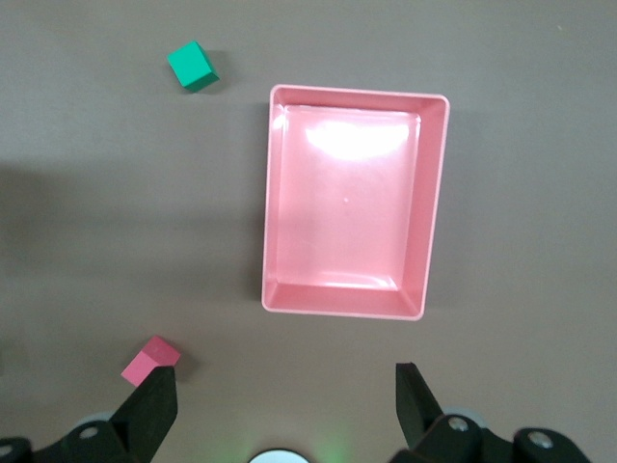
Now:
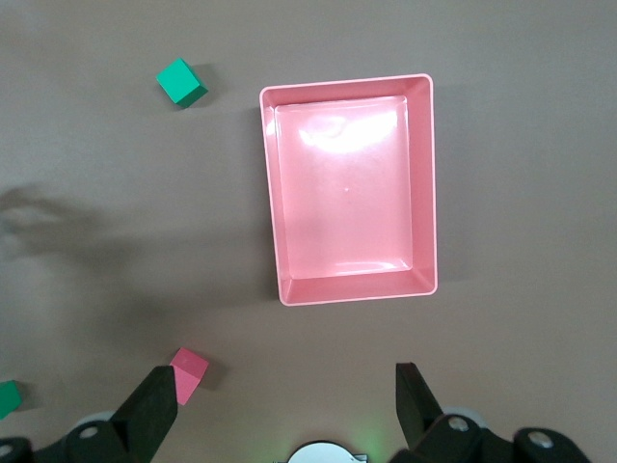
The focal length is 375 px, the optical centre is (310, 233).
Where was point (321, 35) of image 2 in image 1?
[343, 39]
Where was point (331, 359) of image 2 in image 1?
[305, 368]
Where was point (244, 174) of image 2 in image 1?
[244, 168]
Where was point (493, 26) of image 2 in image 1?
[518, 57]
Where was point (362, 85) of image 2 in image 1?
[378, 97]
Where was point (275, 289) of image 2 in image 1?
[258, 291]
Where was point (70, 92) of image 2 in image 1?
[77, 58]
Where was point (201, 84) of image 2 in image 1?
[212, 71]
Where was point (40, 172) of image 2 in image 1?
[34, 135]
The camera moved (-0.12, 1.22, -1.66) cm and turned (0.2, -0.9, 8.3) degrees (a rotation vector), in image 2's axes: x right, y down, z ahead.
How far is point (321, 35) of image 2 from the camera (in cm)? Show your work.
Match in image 1: (343, 39)
Lens distortion: small
Corrected for the turn = (343, 39) rotated by (-0.2, 0.9, -8.3) degrees = (321, 37)
Shift in y = 37 - 35 = 2 px, too small to triangulate
Depth by eye ≈ 58.6 cm
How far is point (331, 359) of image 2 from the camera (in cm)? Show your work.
Match in image 1: (305, 368)
Lens distortion: small
Corrected for the turn = (305, 368) rotated by (-0.2, 0.9, -8.3) degrees = (331, 368)
Shift in y = 368 - 359 = 9 px, too small to triangulate
Depth by eye ≈ 69.4 cm
